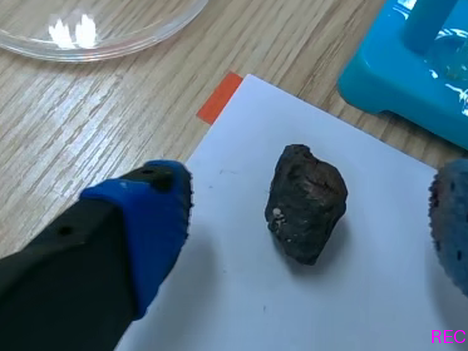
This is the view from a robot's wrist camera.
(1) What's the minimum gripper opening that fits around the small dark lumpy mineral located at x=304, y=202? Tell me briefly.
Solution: I'd say 0.02 meters.
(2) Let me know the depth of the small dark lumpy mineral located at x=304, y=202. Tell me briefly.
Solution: 0.11 meters from the camera.
